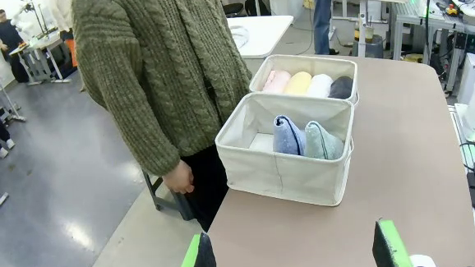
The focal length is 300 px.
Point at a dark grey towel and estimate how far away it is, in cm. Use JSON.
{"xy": [342, 86], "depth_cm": 81.2}
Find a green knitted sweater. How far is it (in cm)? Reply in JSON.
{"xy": [154, 39], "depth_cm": 57.3}
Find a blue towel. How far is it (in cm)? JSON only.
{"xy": [289, 138], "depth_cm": 60.1}
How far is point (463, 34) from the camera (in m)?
2.127
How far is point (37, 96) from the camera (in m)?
3.585
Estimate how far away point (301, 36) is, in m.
3.565
